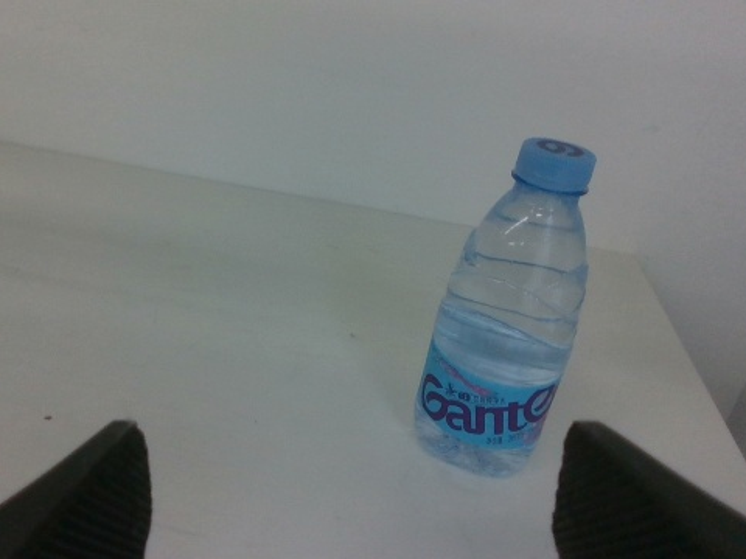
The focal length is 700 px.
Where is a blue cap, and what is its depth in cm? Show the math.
Pixel: (555, 165)
Edges: (520, 154), (589, 176)
Apparent span = sqrt((589 - 520)**2 + (176 - 154)**2) = 72 px
Physical span ~ 2.9 cm
Depth = focal length * physical span / apparent span = 700 * 2.9 / 72 = 28.2 cm
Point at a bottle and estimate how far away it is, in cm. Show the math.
Pixel: (510, 308)
Edges: (467, 469), (555, 140)
Apparent span = sqrt((555 - 467)**2 + (469 - 140)**2) = 341 px
Physical span ~ 16.4 cm
Depth = focal length * physical span / apparent span = 700 * 16.4 / 341 = 33.7 cm
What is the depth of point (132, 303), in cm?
45.2
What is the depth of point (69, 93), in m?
0.645
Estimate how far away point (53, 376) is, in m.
0.379
